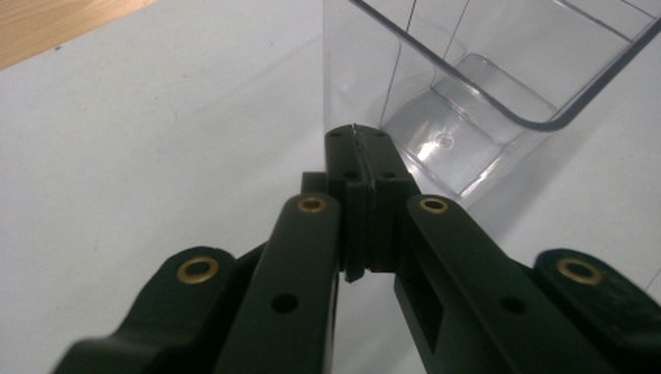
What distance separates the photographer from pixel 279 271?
6.1cm

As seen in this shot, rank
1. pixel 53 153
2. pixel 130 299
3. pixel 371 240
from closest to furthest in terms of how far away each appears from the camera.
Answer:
pixel 371 240 → pixel 130 299 → pixel 53 153

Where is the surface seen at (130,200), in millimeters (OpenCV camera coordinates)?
(-95, 6, 159)

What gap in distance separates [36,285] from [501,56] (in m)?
0.268

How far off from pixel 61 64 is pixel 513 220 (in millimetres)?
259

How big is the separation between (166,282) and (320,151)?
4.74 inches

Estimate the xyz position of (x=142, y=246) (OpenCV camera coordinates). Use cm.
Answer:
(-8.4, 2.7, 15.0)

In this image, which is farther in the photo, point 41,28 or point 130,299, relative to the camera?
point 41,28

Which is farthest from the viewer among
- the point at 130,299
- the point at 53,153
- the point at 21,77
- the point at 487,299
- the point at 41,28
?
the point at 41,28

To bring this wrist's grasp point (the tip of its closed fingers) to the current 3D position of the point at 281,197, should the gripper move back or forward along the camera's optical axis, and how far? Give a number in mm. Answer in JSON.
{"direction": "forward", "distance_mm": 54}

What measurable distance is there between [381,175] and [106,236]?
0.432ft

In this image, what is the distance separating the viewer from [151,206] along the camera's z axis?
158 millimetres

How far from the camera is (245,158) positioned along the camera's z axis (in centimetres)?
17.0

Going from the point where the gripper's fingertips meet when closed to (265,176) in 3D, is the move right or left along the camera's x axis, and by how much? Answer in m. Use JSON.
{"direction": "left", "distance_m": 0.036}

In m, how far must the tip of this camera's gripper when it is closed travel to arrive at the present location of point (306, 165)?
0.064

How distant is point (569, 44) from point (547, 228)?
0.130m

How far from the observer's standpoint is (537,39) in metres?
0.213

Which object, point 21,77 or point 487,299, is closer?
point 487,299

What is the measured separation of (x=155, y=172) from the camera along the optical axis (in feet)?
0.543

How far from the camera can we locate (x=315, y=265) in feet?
0.205

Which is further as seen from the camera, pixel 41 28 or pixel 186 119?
pixel 41 28

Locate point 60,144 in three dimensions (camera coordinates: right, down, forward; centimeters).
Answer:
(-13.8, -2.2, 17.1)

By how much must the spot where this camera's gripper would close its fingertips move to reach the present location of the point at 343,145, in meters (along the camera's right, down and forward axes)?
(0.000, -0.009, 0.003)

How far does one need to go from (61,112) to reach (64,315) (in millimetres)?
108

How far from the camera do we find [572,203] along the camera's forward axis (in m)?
0.165

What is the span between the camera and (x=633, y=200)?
0.545 feet

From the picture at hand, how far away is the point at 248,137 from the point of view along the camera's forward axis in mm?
176
